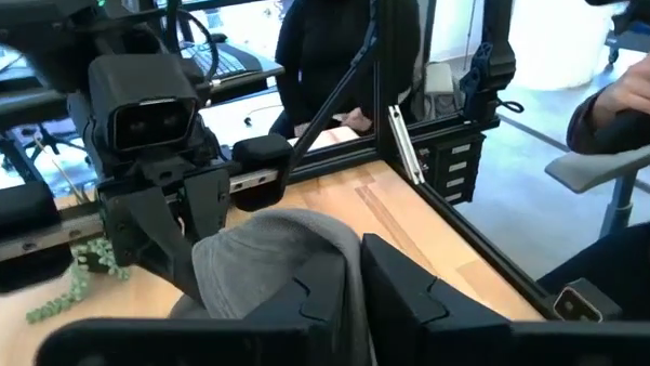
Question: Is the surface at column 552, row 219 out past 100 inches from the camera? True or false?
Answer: false

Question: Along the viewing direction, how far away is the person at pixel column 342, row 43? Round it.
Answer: 40 inches

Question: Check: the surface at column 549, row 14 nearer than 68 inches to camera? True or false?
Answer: false

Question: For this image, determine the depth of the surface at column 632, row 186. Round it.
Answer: 31 inches

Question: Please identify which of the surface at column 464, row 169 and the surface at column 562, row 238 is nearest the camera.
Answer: the surface at column 464, row 169

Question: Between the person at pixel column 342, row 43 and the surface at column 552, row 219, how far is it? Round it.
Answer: 46 inches

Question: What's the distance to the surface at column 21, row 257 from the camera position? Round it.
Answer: 8 inches

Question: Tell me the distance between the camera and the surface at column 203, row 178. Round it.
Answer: 9 inches

